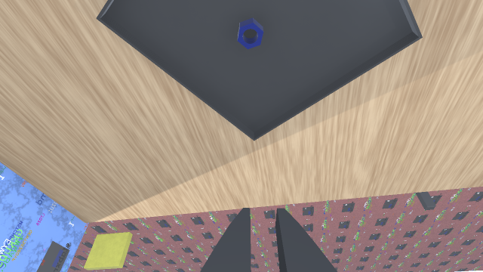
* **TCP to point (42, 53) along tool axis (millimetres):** 222
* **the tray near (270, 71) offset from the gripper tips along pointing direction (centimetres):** 22.9
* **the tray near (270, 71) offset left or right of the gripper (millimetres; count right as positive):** 21
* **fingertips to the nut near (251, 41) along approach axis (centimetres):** 21.2
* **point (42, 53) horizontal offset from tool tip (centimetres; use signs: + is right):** -25.4
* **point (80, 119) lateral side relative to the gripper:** left
